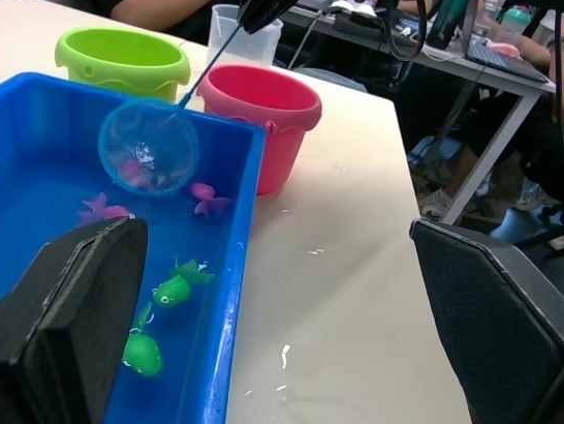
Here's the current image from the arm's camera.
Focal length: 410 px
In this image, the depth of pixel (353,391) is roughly 10 in.
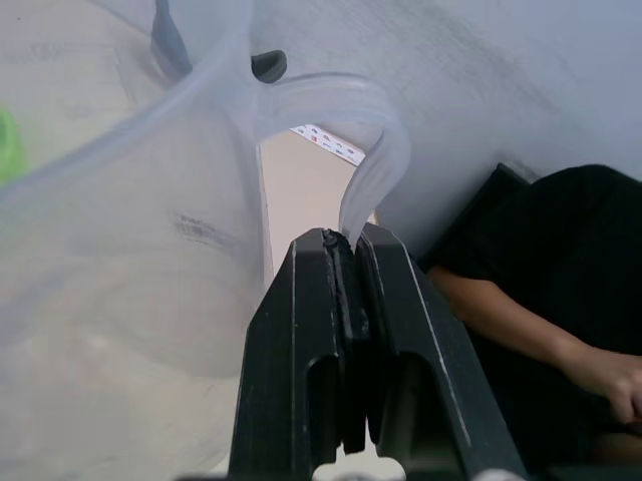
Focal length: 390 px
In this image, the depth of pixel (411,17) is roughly 25 in.
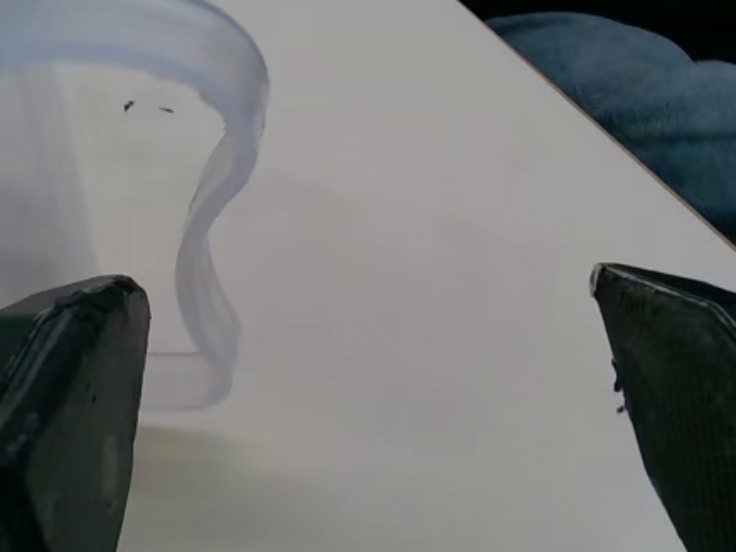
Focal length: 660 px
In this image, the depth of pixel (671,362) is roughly 3 in.
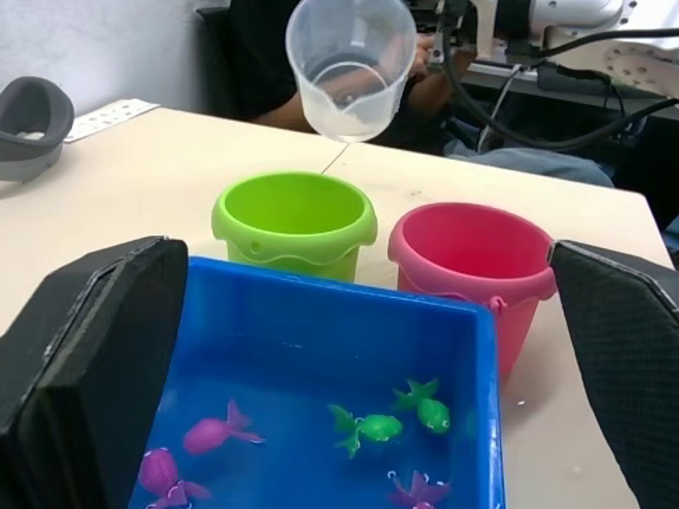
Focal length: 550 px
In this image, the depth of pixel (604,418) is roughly 3 in.
